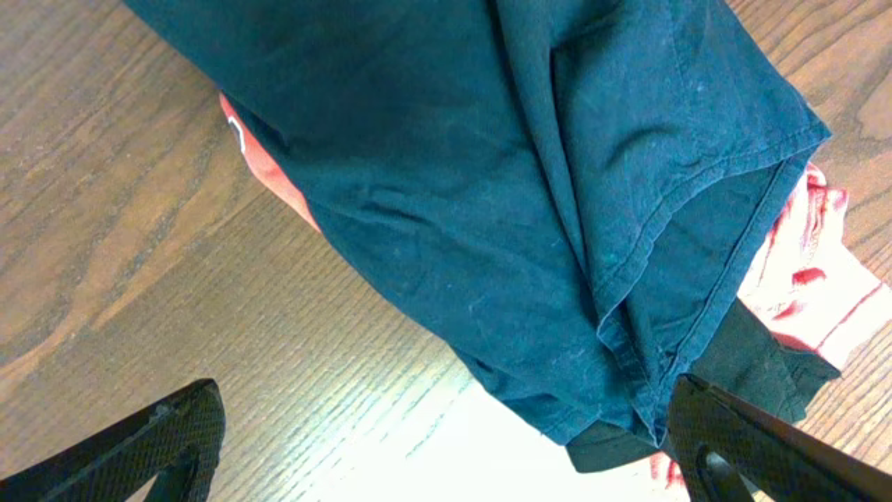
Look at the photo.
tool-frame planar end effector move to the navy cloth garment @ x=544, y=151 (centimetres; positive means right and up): [5, 2]
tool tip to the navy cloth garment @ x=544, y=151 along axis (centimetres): 14
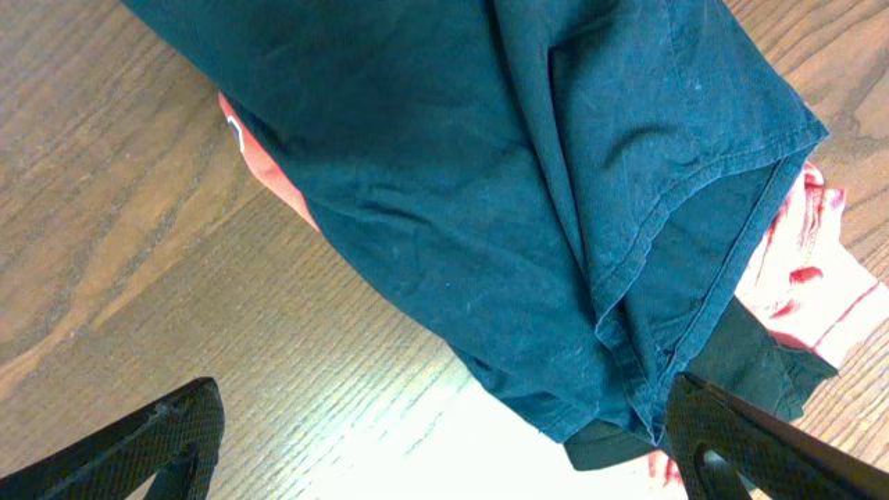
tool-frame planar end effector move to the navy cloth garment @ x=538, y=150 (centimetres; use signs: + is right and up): [5, 2]
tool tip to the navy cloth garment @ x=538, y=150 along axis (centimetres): 14
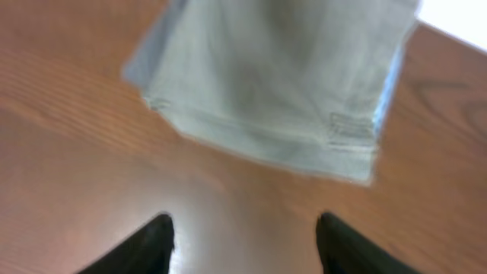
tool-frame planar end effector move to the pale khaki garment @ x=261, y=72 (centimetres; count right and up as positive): [2, 1]
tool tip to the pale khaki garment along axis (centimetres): 23
